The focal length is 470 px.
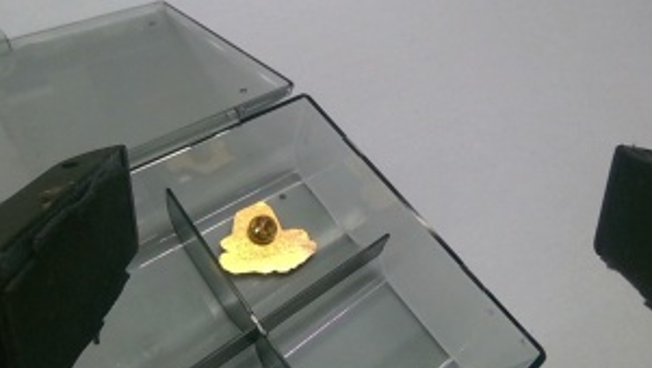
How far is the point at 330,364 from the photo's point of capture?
173 mm

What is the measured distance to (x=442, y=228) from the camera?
0.22 meters

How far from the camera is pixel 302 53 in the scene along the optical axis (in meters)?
0.27

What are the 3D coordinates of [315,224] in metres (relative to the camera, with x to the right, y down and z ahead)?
(-0.005, 0.017, 0.203)

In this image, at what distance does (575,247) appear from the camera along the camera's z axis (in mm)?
230

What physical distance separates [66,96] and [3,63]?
3.7 cm

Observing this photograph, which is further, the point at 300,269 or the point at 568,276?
the point at 568,276

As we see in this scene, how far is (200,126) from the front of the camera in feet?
0.55

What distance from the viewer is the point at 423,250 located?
16.7cm

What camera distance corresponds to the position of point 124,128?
208mm

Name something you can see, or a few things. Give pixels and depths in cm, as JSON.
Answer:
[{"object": "small gold pin", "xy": [265, 243], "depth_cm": 19.1}]

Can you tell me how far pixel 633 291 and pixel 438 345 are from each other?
0.11 meters

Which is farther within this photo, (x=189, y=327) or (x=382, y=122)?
(x=382, y=122)

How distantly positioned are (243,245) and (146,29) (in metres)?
0.14

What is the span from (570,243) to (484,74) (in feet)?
0.39

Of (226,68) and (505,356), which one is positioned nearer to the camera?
(505,356)

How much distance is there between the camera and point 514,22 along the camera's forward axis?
33.9 centimetres

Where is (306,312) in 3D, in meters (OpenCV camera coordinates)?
(-0.007, 0.048, 0.181)
